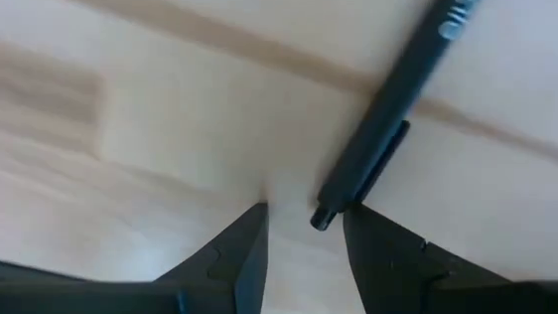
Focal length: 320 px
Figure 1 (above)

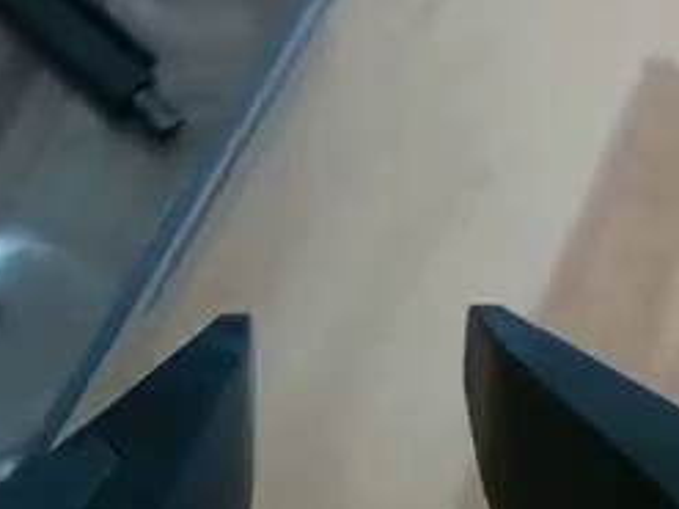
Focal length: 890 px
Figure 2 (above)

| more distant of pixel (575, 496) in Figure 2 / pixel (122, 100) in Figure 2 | Pixel (122, 100) in Figure 2. |
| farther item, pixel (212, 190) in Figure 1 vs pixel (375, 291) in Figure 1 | Pixel (212, 190) in Figure 1. |
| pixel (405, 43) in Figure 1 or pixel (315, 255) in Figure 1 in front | Pixel (405, 43) in Figure 1. |
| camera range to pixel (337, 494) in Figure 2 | 156 mm. |
